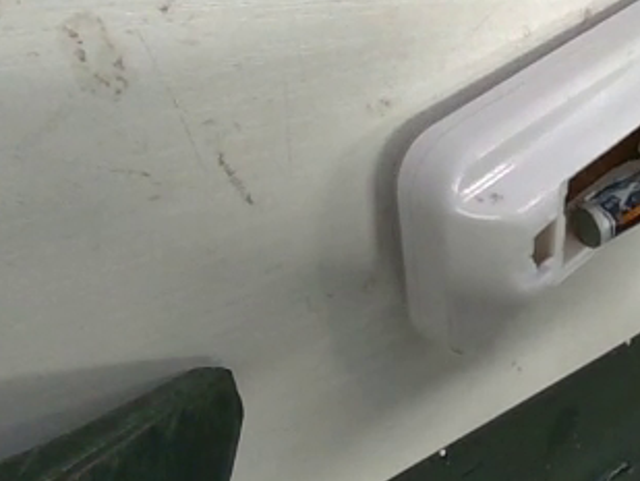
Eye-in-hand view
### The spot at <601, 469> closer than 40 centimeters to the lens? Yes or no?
Yes.

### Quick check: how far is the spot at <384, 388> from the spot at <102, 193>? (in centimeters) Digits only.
8.5

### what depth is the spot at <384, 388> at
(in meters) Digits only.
0.192

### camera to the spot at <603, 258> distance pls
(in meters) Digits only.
0.235

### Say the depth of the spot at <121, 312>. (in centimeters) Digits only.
13.9

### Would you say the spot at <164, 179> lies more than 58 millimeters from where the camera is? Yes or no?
Yes.

